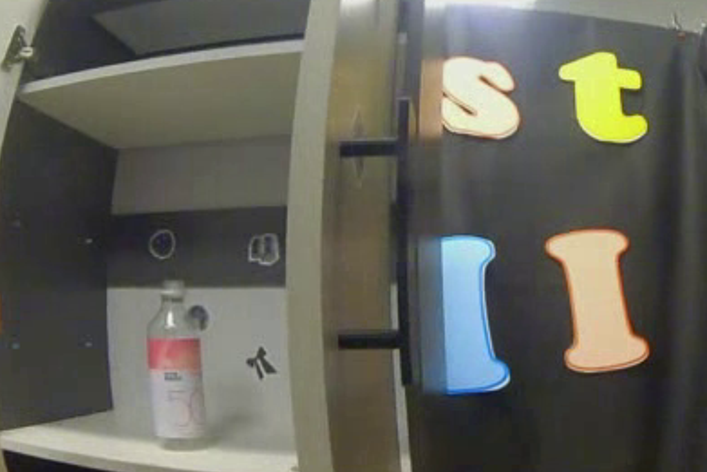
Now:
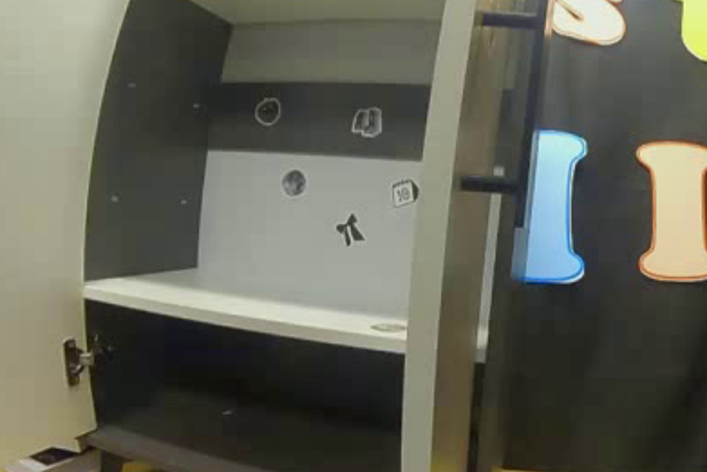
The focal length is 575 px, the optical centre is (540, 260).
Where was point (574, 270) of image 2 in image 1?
[498, 376]
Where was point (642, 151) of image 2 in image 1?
[552, 243]
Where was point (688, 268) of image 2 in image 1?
[615, 356]
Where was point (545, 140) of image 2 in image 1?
[448, 247]
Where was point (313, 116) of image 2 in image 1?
[208, 246]
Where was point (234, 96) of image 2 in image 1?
[126, 229]
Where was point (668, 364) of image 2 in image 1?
[611, 456]
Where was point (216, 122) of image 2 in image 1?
[111, 258]
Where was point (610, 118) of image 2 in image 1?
[514, 214]
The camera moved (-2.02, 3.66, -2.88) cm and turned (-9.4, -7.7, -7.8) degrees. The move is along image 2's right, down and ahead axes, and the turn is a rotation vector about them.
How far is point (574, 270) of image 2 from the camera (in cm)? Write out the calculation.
Match in image 1: (498, 376)
Lens distortion: too large to triangulate
Estimated depth: about 97.7 cm
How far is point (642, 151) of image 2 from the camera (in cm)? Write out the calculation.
Match in image 1: (552, 243)
Lens distortion: too large to triangulate
Estimated depth: about 107.7 cm
